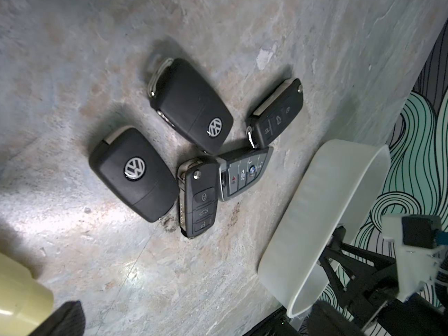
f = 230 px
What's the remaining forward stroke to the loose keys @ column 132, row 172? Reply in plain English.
Close to 5.6 centimetres.
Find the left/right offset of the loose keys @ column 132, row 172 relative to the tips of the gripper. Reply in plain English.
Roughly 3.4 centimetres left for the loose keys @ column 132, row 172.
